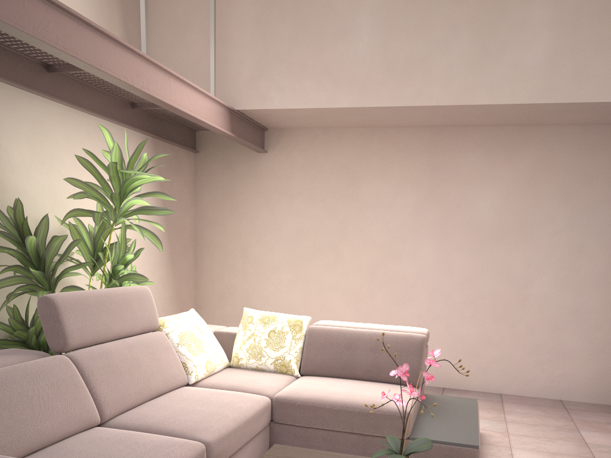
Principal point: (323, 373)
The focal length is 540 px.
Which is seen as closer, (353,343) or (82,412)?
(82,412)

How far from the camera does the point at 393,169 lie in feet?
15.4

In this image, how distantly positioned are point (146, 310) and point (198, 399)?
0.62m

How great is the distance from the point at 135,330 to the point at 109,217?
67 centimetres

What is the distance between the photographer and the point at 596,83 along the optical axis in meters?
3.61

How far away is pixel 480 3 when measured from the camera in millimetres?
3687

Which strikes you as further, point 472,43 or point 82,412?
point 472,43

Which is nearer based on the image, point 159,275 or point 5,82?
point 5,82

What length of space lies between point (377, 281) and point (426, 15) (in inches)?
80.2

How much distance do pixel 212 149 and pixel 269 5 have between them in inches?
54.8

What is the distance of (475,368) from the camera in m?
4.87

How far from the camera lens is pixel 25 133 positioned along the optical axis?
323cm

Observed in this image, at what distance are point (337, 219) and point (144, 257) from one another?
172cm

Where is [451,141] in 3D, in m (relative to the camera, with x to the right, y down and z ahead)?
(1.07, -1.95, 4.53)

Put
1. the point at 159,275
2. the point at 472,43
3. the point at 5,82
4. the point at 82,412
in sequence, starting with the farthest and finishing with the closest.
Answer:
1. the point at 159,275
2. the point at 472,43
3. the point at 5,82
4. the point at 82,412

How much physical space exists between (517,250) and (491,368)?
3.39 ft

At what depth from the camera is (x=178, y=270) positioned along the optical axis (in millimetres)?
5076

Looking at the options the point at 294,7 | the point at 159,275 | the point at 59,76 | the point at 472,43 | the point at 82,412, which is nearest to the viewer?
the point at 82,412

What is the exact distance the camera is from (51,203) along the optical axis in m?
3.49

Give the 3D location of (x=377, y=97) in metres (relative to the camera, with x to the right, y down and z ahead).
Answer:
(0.40, -2.03, 3.98)

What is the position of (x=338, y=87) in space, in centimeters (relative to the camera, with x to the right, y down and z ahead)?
(11, -214, 404)

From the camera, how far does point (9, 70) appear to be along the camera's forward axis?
3.07m

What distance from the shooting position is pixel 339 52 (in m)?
3.98
